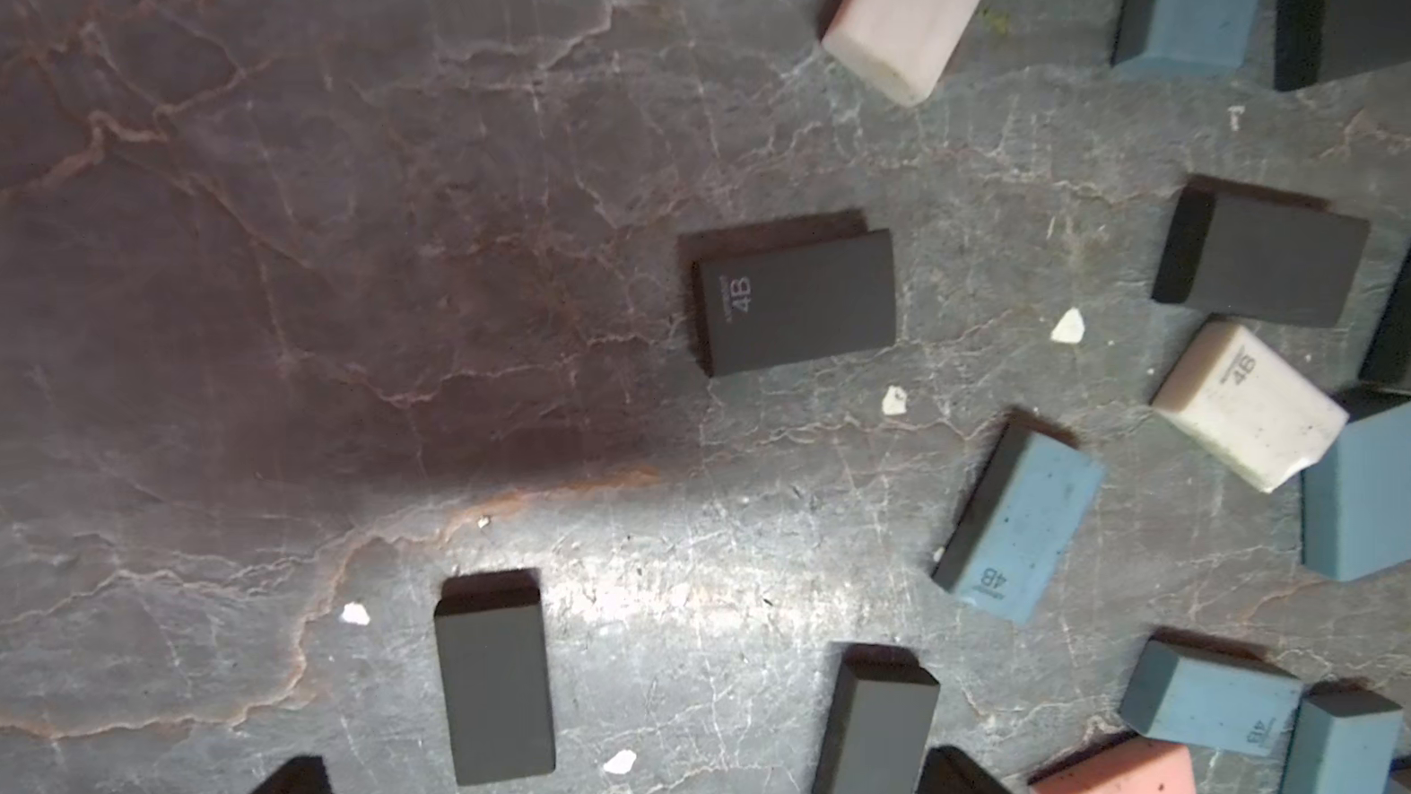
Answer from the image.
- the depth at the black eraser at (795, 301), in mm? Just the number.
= 135
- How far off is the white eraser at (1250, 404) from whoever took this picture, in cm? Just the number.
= 15.4
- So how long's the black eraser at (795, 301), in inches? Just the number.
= 1.8
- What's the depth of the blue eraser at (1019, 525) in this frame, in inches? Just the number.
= 6.0
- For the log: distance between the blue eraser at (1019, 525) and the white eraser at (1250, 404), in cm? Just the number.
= 6.6
